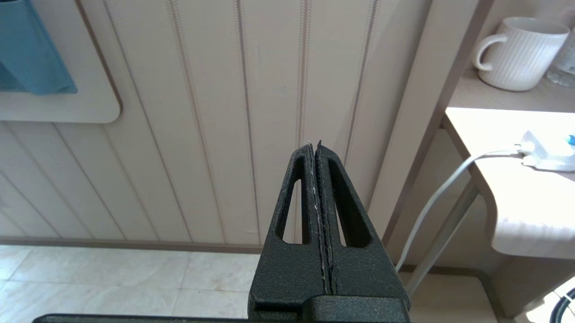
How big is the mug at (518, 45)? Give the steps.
Real size ≈ 12.3 cm
Opposite edges: (493, 85), (536, 18)
Size in the image = √((536 − 493)² + (85 − 18)²) = 80 px
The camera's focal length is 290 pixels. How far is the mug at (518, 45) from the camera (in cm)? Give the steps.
Depth = focal length × real size ÷ size in the image = 290 × 12.3 ÷ 80 = 44.6 cm
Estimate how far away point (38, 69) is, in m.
0.530
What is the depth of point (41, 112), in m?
0.620
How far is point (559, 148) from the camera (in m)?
0.322
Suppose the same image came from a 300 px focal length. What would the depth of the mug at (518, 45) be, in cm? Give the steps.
Depth = focal length × real size ÷ size in the image = 300 × 12.3 ÷ 80 = 46.1 cm
